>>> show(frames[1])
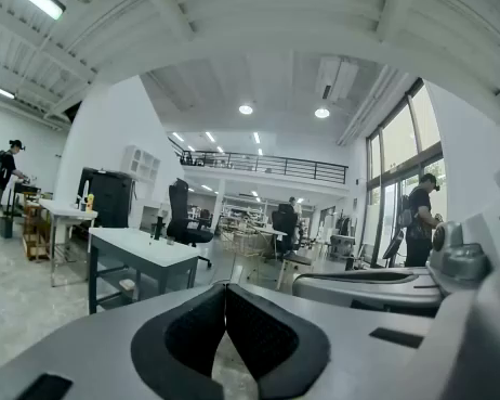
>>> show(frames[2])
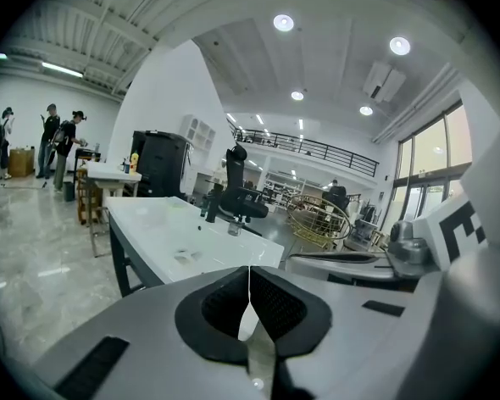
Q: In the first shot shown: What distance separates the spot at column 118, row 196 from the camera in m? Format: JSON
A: {"result_m": 1.78}
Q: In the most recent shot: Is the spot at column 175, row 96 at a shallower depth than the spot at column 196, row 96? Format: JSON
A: {"result": true}
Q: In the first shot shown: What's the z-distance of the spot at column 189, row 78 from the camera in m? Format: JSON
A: {"result_m": 5.67}
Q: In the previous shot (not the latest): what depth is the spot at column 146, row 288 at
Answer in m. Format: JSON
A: {"result_m": 0.94}
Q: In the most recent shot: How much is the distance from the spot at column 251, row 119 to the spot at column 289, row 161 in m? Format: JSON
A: {"result_m": 3.69}
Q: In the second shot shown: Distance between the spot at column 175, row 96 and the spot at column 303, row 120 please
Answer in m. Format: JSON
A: {"result_m": 5.98}
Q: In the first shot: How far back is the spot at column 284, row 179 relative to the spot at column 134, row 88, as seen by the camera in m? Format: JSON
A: {"result_m": 3.89}
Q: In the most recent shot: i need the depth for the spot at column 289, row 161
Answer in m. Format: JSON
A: {"result_m": 5.97}
